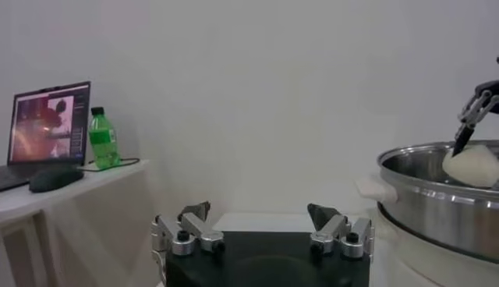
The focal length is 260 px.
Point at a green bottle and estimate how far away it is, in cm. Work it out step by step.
Pixel: (102, 139)
Opposite edges: (90, 140), (113, 134)
Span in the image = √((113 - 90)² + (140 - 134)²) = 24 px
True span ≈ 6.1 cm
Depth = focal length · true span / span in the image = 260 · 6.1 / 24 = 66.1 cm
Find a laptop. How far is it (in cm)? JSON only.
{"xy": [48, 123], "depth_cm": 82.1}
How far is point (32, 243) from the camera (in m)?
1.178
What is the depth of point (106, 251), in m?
1.077
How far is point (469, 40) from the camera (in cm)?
56.8
